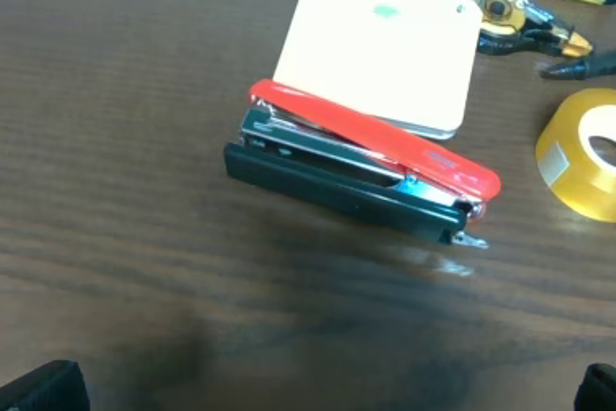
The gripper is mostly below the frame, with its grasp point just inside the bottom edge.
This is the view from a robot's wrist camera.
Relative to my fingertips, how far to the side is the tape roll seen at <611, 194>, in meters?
0.110 meters right, more or less.
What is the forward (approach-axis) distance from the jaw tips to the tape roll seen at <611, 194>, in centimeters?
Approximately 11.5 centimeters.
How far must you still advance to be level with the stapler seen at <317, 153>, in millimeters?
115 millimeters or so.
